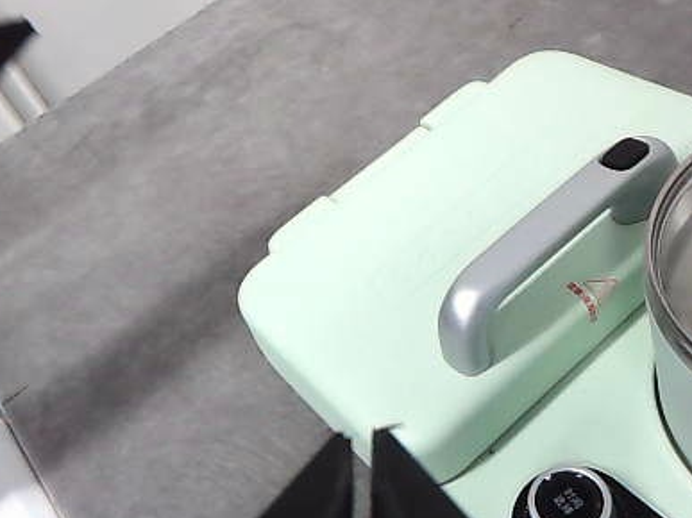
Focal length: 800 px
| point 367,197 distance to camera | 45.6 centimeters |
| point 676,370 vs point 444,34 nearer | point 676,370 |
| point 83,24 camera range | 158.9 centimeters |
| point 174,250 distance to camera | 62.1 centimeters |
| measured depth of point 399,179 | 45.6 centimeters |
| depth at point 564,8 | 67.0 centimeters |
